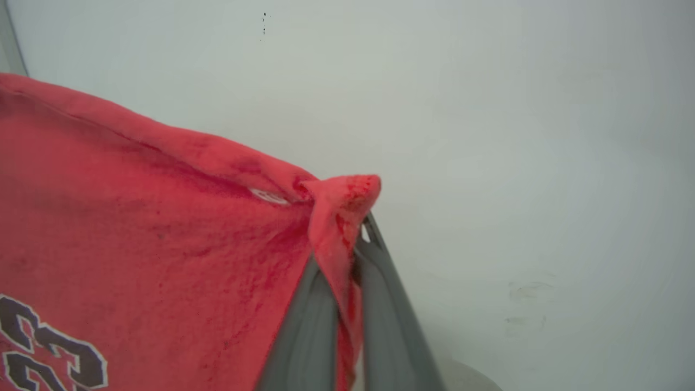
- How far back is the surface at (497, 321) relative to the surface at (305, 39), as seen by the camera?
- approximately 12.7 cm
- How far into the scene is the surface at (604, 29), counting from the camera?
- approximately 36.3 cm
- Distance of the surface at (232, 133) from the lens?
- approximately 58.9 cm
